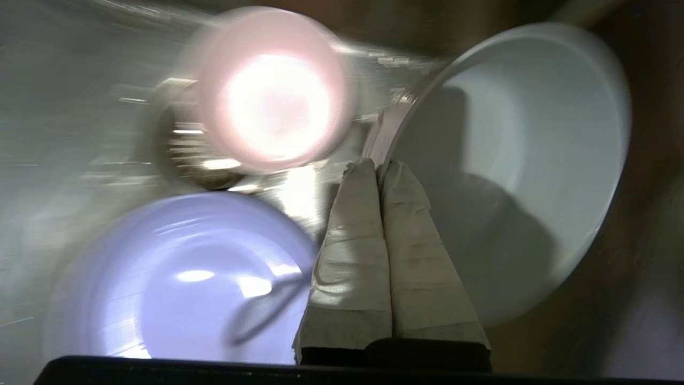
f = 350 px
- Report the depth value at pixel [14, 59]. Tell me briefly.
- Seen from the camera, pixel [14, 59] lies at a depth of 0.286 meters.
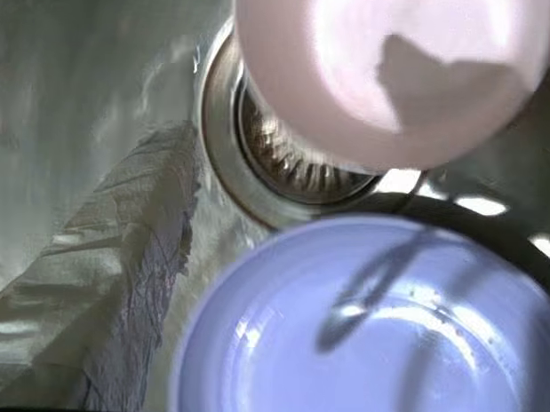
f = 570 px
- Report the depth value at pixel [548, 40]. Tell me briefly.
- Seen from the camera, pixel [548, 40] lies at a depth of 0.204 meters.
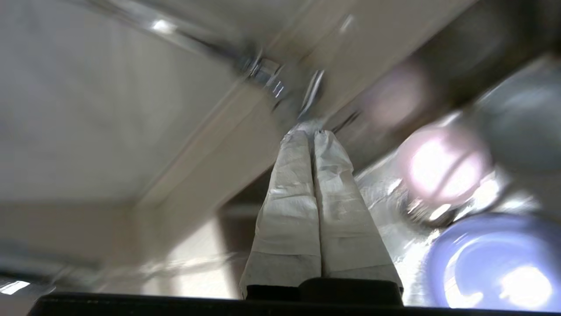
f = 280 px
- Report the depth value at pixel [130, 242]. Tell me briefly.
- Seen from the camera, pixel [130, 242] lies at a depth of 0.545 meters.
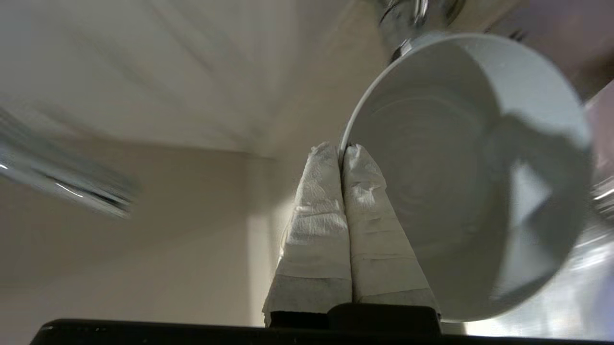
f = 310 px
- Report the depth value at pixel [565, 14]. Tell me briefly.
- Seen from the camera, pixel [565, 14] lies at a depth of 0.252 meters.
